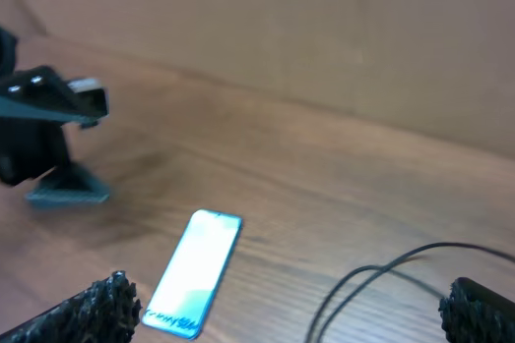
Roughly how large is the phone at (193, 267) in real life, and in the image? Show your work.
Actual span ≈ 15.9 cm
Edges: (168, 331), (216, 212)
Span in the image = √((216 - 168)² + (331 - 212)²) = 128 px
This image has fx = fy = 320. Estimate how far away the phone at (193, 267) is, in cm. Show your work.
Depth = focal length × actual span / span in the image = 320 × 15.9 / 128 = 39.8 cm
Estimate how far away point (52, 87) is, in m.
0.29
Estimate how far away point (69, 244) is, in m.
0.46
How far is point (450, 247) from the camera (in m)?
0.39
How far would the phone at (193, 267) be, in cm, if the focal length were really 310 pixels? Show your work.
Depth = focal length × actual span / span in the image = 310 × 15.9 / 128 = 38.5 cm
